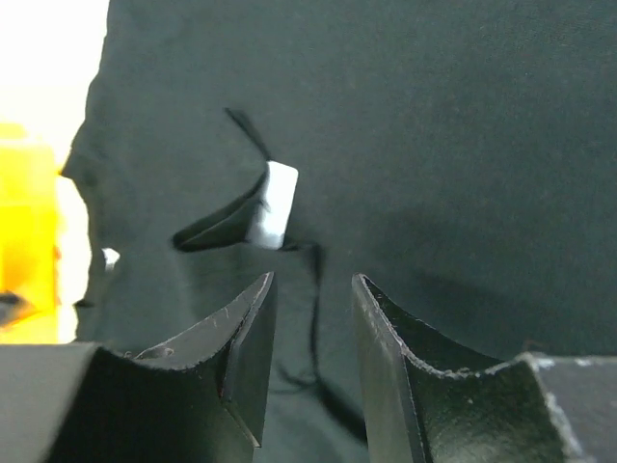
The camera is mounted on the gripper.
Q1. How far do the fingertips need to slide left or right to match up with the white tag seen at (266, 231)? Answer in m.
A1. 0.03 meters left

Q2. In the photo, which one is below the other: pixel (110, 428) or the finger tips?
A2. pixel (110, 428)

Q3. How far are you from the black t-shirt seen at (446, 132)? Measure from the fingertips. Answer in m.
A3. about 0.08 meters

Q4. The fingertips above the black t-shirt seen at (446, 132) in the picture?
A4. no

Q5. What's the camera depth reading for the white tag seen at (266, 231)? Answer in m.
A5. about 0.21 meters

